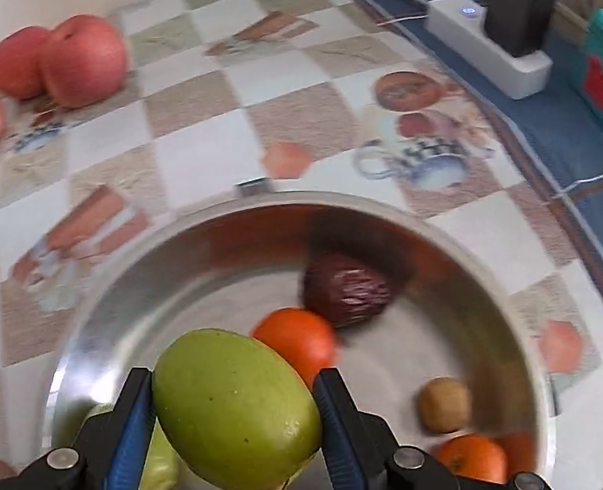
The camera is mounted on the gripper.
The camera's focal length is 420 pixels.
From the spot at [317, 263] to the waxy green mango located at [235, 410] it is 0.11 m.
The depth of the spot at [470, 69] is 0.31 m.
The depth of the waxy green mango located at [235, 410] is 0.09 m.
